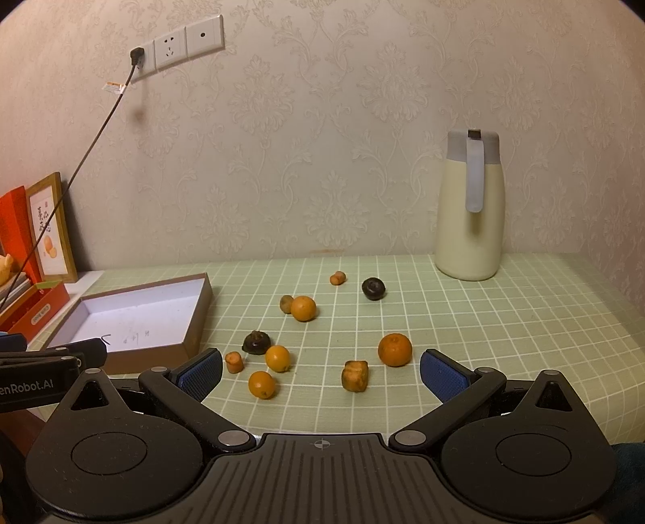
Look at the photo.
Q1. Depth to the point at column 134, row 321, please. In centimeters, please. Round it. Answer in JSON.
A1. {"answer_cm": 50}

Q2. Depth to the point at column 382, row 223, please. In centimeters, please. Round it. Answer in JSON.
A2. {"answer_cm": 63}

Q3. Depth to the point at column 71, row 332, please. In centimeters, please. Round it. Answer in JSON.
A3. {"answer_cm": 46}

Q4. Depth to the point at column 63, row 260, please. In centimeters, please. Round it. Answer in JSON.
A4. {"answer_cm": 68}

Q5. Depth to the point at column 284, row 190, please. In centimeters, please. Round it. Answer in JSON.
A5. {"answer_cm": 62}

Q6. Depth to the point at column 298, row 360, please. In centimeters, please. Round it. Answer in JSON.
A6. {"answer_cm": 39}

